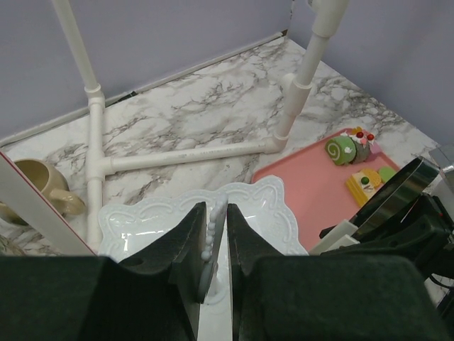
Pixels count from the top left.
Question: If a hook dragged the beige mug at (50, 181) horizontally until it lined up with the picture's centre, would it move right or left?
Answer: Right.

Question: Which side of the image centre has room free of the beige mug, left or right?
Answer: Right.

